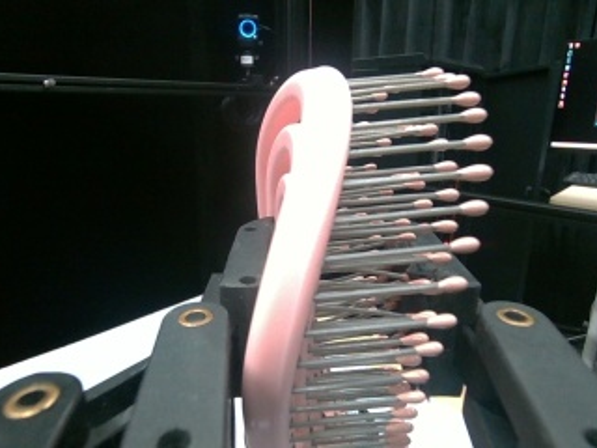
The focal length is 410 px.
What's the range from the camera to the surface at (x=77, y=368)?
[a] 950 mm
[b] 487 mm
b
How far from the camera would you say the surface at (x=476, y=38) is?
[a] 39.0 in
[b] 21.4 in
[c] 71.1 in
c
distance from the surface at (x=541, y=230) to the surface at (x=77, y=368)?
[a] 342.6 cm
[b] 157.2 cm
b
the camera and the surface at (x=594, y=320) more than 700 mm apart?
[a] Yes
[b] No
a
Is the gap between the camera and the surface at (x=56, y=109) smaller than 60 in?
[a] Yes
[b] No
a
